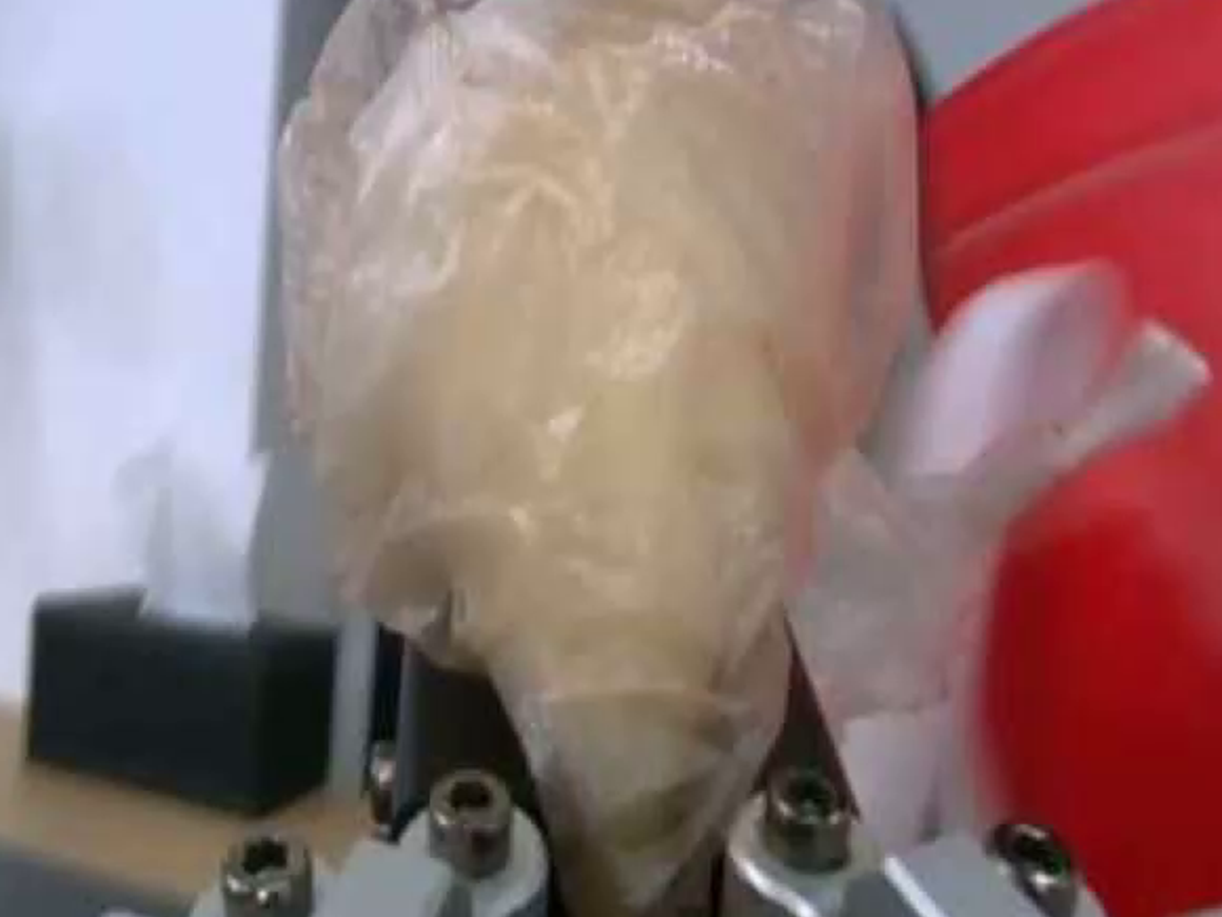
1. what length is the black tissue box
~22.2 cm.
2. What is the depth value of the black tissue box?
~72.3 cm.
